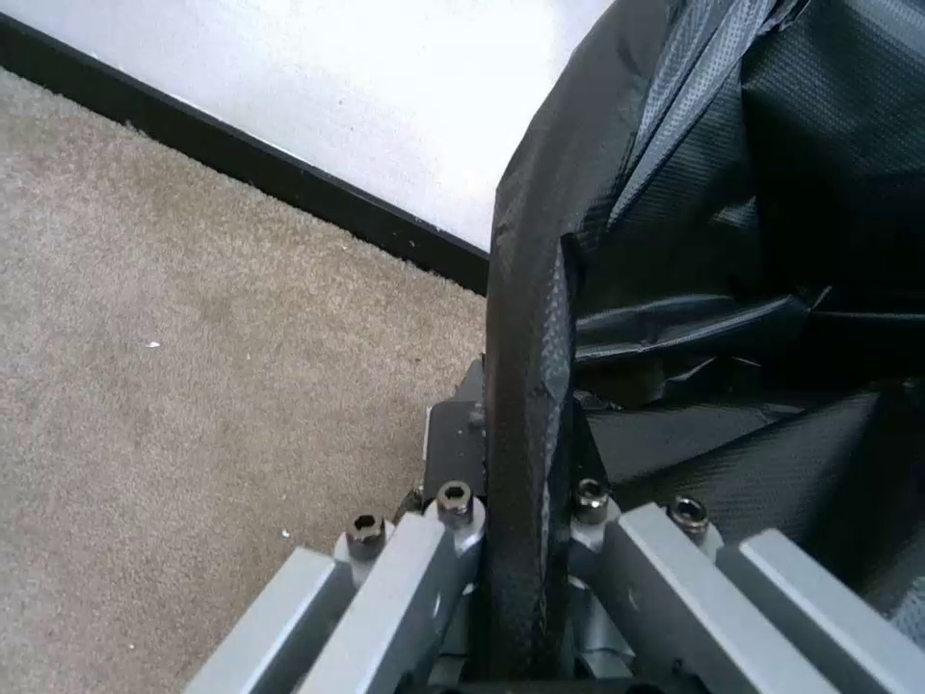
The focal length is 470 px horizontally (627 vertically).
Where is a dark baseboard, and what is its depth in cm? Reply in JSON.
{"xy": [37, 56], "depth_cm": 49.4}
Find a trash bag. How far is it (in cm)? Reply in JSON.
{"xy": [791, 220], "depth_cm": 17.8}
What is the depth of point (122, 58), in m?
0.49
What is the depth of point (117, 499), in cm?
39.4
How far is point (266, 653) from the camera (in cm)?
7.2
